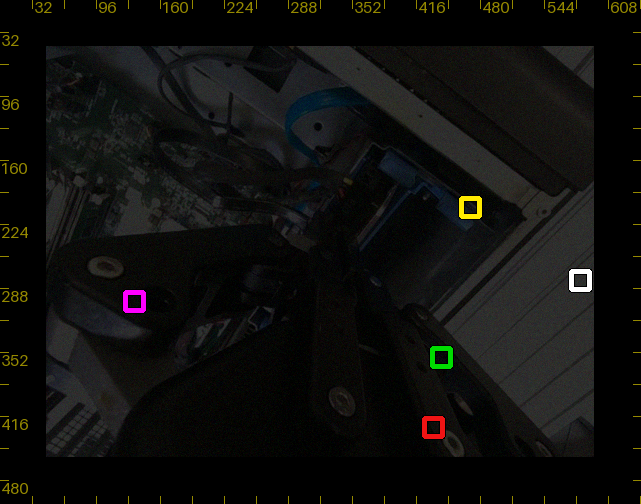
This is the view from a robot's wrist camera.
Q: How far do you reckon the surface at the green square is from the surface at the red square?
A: Straight line: 0.041 m.
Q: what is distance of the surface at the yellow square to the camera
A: It's about 0.145 m away.
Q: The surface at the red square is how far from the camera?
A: 0.067 m from the camera.
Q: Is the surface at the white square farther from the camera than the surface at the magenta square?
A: yes
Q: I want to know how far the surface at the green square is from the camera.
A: Depth: 0.104 m.
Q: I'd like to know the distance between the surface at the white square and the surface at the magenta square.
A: Estimated: 0.361 m.
